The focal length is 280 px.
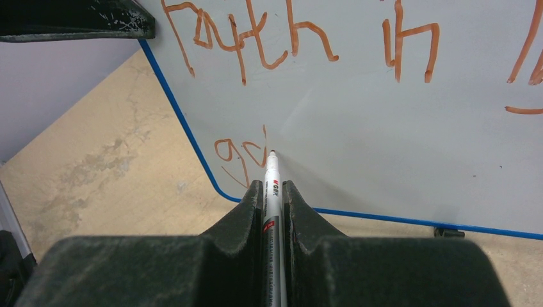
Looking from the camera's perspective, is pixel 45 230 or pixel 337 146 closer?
pixel 337 146

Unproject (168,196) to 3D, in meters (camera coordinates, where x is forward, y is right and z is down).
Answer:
(0.335, -0.131, 0.047)

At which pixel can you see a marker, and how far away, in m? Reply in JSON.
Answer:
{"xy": [271, 176], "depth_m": 0.157}

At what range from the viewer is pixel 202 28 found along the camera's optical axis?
0.164 m

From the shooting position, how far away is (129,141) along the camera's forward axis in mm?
408

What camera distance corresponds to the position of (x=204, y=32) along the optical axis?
0.543 ft

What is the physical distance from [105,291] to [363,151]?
18.2cm

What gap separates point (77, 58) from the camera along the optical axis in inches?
19.62

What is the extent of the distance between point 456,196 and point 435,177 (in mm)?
25

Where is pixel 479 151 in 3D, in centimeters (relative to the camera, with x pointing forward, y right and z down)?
(17.0, 12.6, -0.3)

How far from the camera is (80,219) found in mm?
354

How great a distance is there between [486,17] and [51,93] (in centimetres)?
62.3

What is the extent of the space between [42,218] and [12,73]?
0.838 feet

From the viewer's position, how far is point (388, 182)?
8.20 inches

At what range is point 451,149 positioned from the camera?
0.174 m

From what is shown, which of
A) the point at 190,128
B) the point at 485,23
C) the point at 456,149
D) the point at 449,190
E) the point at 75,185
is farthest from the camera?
the point at 75,185

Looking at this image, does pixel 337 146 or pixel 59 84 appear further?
pixel 59 84

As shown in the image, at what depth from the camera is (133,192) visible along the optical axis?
0.353 meters
